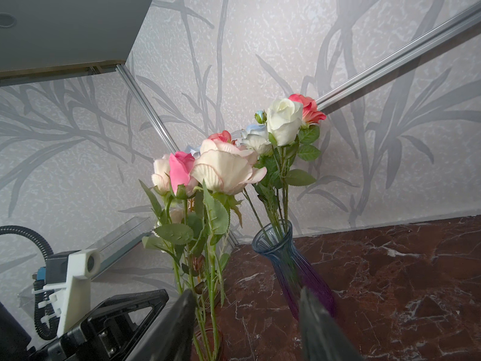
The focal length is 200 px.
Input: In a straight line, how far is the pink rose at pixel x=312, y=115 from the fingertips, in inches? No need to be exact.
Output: about 16in
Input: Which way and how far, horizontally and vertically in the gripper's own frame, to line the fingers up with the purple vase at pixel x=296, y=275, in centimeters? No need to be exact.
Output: right by 12cm / down by 28cm
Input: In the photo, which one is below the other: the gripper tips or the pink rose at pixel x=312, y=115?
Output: the gripper tips
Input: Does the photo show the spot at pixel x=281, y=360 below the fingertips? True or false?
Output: true
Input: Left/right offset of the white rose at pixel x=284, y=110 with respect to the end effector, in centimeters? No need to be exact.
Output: right by 5cm
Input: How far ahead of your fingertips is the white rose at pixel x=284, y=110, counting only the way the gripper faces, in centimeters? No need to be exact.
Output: about 21cm
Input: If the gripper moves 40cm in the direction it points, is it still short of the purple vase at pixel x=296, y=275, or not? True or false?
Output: false
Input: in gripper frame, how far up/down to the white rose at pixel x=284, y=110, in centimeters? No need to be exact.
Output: up by 5cm
